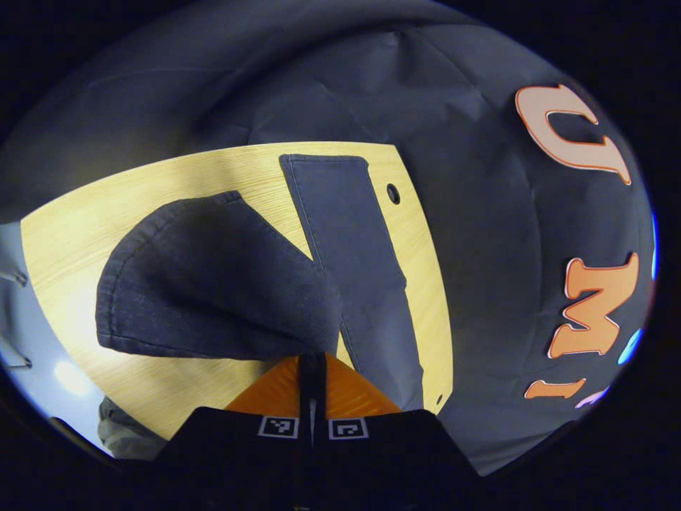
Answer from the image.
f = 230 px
Query: distance camera the point at column 496, row 270
Result: 54.4 centimetres, roughly.
Query: For the log: distance between the point at column 127, row 220 and the jeans at column 350, row 248?
Result: Somewhere around 32.7 centimetres.
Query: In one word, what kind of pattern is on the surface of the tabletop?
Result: Woodgrain
Query: Give me the range from the camera to the jeans at column 350, row 248.
Result: It's 38.3 centimetres away.
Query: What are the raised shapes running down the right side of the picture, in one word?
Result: Letters
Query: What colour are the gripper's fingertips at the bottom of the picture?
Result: Orange
Query: I'd like the distance from the camera to the point at column 440, row 367.
Result: It's about 65.9 centimetres away.
